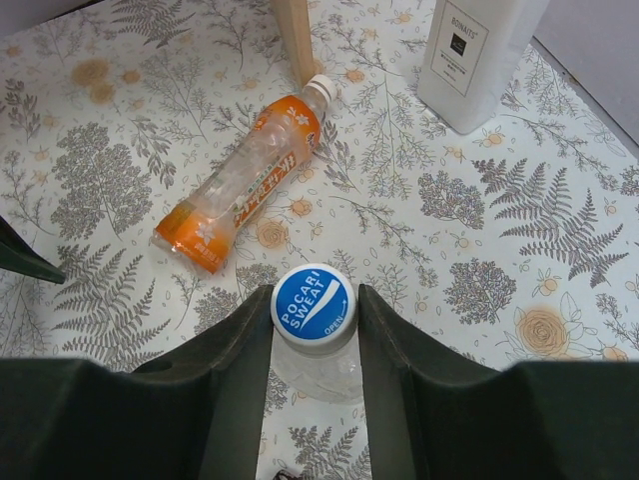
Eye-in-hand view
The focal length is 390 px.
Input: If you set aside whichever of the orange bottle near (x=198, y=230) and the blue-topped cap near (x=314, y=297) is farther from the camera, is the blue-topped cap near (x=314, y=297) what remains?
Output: yes
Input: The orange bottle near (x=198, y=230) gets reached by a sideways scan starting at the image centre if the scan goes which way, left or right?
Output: left
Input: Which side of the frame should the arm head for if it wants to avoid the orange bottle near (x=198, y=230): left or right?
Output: right
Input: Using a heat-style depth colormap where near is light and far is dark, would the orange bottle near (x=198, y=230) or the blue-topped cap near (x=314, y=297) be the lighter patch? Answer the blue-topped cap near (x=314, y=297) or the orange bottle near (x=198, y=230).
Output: the blue-topped cap
